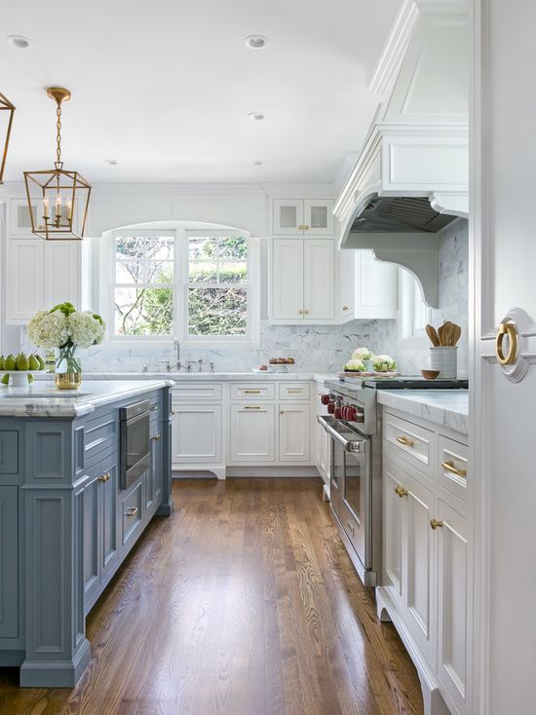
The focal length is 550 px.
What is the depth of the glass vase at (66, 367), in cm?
253.1
